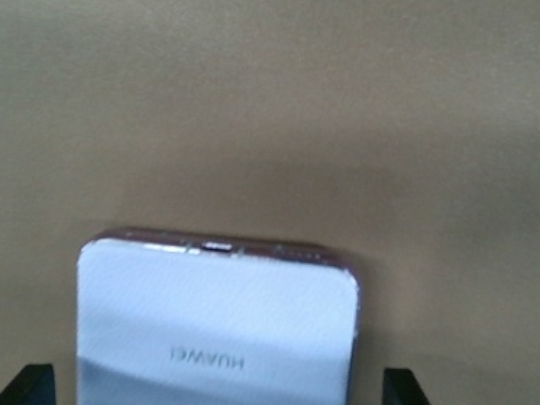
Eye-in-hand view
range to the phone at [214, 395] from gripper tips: 0.016 m
